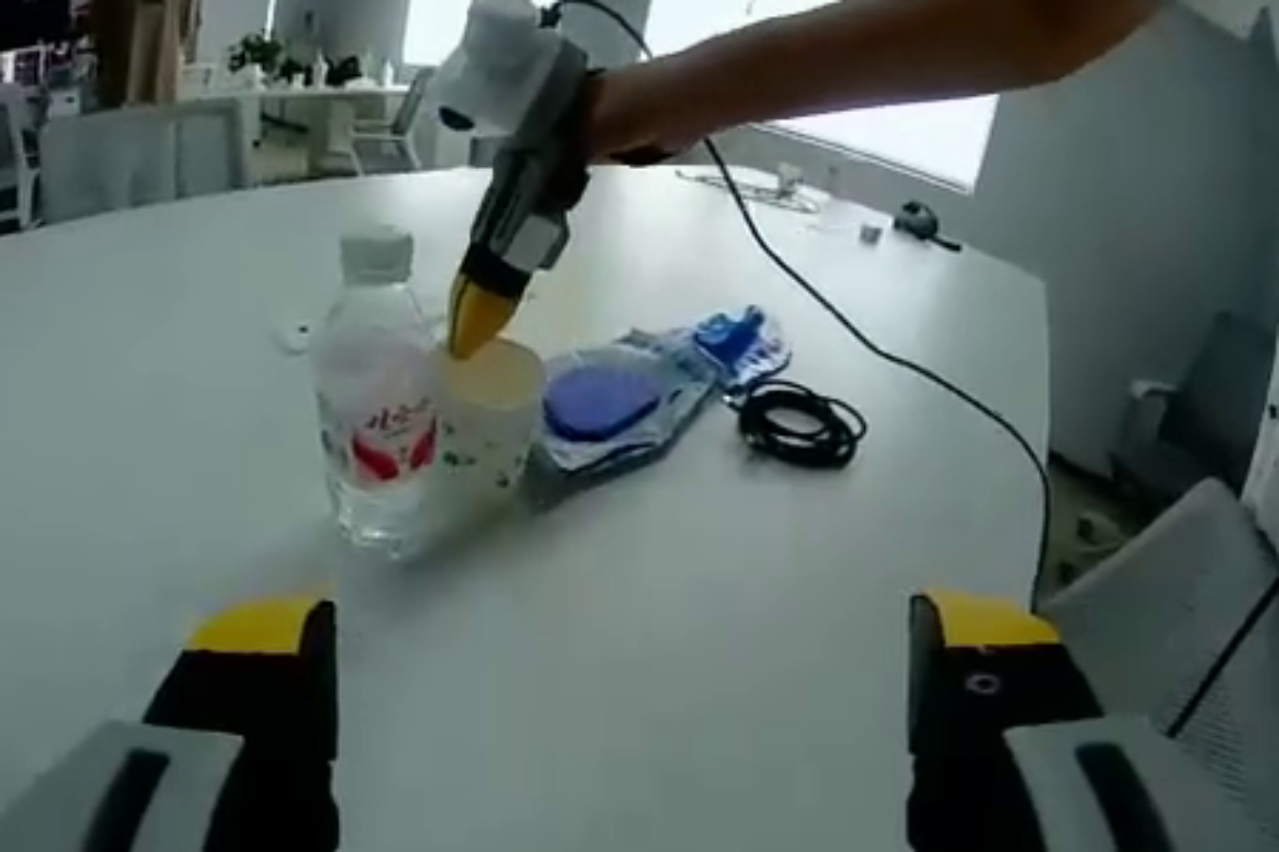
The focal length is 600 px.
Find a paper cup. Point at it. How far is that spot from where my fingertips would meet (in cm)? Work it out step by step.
Where the fingertips would meet: at (611, 572), depth: about 12.4 cm
Paper cup: at (488, 397), depth: about 30.8 cm
Ahead = object depth - fingertip depth = 30.8 - 12.4 = 18.4 cm
Right of the fingertips: about -6.8 cm
Down from the fingertips: about -2.1 cm
Total distance = sqrt(ahead^2 + right^2 + down^2) = sqrt(18.4^2 + (-6.8)^2 + (-2.1)^2) = 19.7 cm
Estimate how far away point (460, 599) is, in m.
0.282
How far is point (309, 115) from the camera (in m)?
4.132
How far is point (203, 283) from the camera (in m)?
0.539
